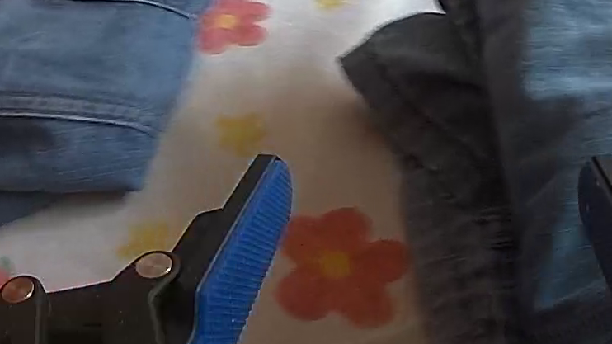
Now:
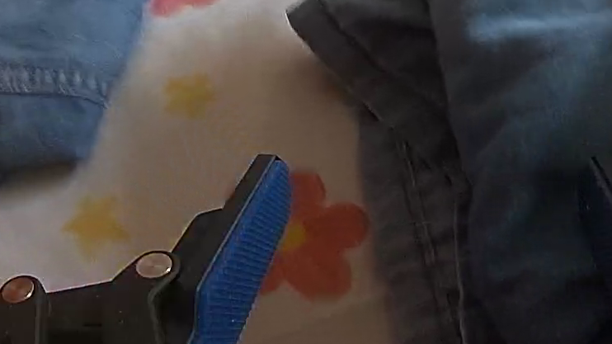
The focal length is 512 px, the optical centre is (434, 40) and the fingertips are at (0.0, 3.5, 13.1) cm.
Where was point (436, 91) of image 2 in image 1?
[480, 141]
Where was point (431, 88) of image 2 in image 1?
[474, 139]
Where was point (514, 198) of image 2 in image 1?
[559, 243]
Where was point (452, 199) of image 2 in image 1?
[487, 238]
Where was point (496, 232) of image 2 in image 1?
[542, 269]
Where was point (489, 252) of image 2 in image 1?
[534, 288]
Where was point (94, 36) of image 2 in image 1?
[147, 70]
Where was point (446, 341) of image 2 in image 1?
out of view
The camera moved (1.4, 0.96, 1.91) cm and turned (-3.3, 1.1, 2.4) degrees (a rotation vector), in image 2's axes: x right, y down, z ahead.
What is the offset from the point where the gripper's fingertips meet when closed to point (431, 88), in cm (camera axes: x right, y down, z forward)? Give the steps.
In image 1: (474, 139)
Lens distortion: small
With the camera's turn undone = (474, 139) rotated by (3.3, -1.1, -2.4) degrees = (467, 107)
Disparity in x = 467 - 431 = 36 px
Pixels from centre = 467 - 434 = 33 px
Depth = (focal length * move right - pixels from centre * move ahead) / disparity = (512 * 1.4 - 33 * 1.91) / 36 = (716.8 - 63.03) / 36 = 653.77 / 36 = 18.2 cm
Right of the camera = (x - centre x) * depth / focal length = (431 - 434) * 18.2 / 512 = -0.1 cm
Down from the camera = (y - centre y) * depth / focal length = (88 - 40) * 18.2 / 512 = 1.7 cm
Offset = (right, down, depth) - fingertips = (-0.1, 1.7, 18.2) - (0.0, 3.5, 13.1) = (-0.1, -1.8, 5.1) cm
Between the fingers? no
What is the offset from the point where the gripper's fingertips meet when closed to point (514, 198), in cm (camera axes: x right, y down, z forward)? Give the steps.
In image 1: (559, 243)
Lens distortion: too large to triangulate
Estimated depth ≈ 11.5 cm
Right of the camera ≈ 1.9 cm
Down from the camera ≈ 3.7 cm
Offset = (right, down, depth) - fingertips = (1.9, 3.7, 11.5) - (0.0, 3.5, 13.1) = (1.9, 0.2, -1.6) cm
Between the fingers? yes
